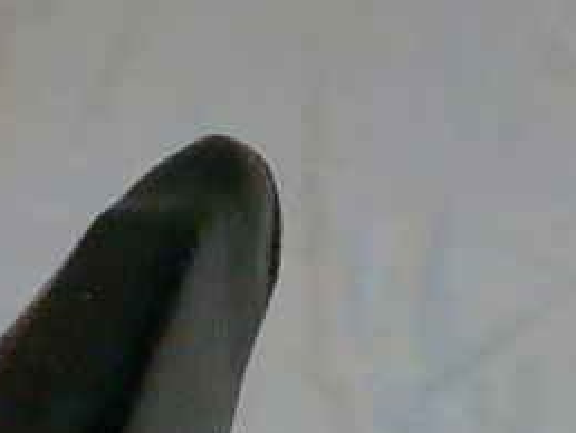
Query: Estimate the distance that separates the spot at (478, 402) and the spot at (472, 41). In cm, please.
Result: 29.9 cm.
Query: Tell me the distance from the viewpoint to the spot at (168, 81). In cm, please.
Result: 56.2 cm.
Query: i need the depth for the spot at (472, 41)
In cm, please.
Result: 56.1 cm.
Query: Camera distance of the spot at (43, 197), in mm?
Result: 470 mm.
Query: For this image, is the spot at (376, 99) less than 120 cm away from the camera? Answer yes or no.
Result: Yes.
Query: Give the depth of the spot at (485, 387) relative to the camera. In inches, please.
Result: 13.0 in.
